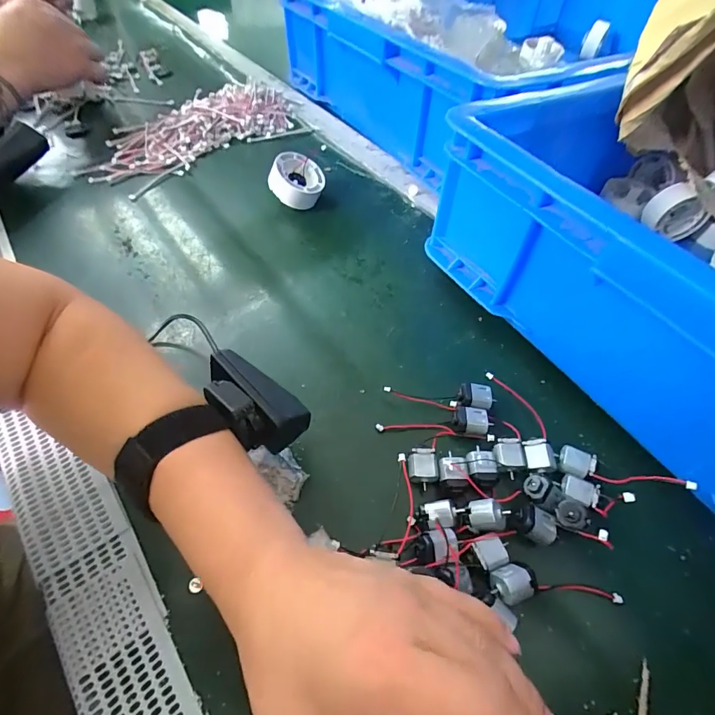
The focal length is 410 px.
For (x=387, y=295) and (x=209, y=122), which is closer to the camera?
(x=387, y=295)

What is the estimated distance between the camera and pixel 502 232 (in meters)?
0.305

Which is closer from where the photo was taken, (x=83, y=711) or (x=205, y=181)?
(x=83, y=711)

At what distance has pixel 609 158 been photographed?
421 millimetres

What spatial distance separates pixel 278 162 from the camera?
1.412 ft

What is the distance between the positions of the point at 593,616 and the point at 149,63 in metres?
0.851

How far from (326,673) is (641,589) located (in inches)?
8.27

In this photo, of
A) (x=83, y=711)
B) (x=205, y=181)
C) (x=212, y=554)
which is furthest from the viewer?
(x=205, y=181)

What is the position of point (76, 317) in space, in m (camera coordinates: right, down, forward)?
(-0.162, -0.023, 0.238)

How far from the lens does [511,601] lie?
230 mm

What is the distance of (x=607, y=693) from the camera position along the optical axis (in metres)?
0.221

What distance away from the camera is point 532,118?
1.043ft

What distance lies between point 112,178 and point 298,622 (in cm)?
50.8

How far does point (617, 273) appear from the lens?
0.225m

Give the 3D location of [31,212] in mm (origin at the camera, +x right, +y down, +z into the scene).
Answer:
(-375, -166, 474)

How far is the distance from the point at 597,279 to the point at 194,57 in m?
0.695

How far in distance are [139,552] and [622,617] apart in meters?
0.290

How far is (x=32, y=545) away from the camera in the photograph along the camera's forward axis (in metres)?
0.251

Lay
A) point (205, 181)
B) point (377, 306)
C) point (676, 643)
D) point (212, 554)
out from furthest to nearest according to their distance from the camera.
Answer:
point (205, 181) → point (377, 306) → point (676, 643) → point (212, 554)

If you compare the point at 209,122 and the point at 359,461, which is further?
the point at 209,122

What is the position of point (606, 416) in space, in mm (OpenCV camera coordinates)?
(181, 43, 300)

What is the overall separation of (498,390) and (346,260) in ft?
0.645

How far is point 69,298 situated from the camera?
0.239 meters
